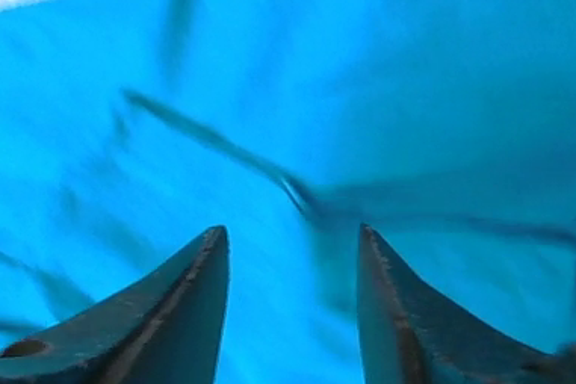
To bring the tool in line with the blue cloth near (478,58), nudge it right.
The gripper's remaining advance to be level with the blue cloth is 0.056 m.
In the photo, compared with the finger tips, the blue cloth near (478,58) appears higher.
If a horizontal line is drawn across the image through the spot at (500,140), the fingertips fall below it.
